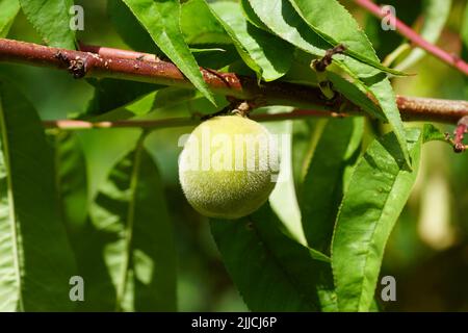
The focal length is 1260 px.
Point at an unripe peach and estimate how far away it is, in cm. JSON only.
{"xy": [228, 167], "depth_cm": 53.4}
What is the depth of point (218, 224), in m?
0.588
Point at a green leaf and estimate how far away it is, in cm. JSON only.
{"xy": [369, 218], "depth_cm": 53.1}
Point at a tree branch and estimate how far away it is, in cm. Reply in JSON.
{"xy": [183, 122], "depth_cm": 61.0}
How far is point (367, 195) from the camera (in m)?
0.531
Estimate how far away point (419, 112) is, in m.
0.578
